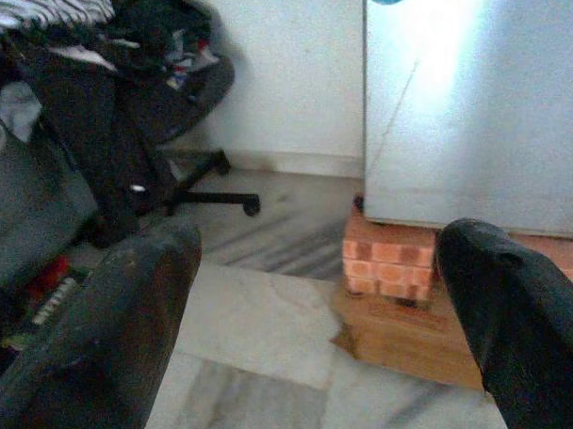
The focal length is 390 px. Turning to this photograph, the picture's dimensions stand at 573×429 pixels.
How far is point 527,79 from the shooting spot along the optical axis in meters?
0.61

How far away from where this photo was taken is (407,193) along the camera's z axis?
2.724ft

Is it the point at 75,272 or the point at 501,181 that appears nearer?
the point at 501,181

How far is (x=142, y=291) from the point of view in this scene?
0.07 metres

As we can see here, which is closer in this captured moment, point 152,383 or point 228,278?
point 152,383

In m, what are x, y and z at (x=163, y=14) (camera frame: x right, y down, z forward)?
(-0.313, -0.509, 0.980)

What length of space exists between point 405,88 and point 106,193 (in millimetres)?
655

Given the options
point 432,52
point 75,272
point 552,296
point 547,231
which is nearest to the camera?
point 552,296

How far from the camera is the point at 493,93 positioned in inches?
25.14

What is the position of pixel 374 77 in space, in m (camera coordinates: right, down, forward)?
(0.159, -0.248, 0.693)

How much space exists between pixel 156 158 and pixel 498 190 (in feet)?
2.36

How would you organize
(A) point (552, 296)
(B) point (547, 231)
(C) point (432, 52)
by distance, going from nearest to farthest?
(A) point (552, 296) < (C) point (432, 52) < (B) point (547, 231)

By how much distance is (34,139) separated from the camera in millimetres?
922

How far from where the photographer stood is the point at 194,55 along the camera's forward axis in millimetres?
1025

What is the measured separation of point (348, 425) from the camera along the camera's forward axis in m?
0.77

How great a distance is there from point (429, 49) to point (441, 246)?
0.62 metres

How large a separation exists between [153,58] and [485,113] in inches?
28.00

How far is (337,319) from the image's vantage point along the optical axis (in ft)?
3.07

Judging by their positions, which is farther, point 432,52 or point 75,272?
point 75,272

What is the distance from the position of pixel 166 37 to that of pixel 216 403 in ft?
2.87

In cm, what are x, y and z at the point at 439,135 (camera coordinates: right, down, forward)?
(28.7, -14.9, 71.5)

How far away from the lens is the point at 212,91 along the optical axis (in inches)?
39.20

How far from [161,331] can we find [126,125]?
819 mm
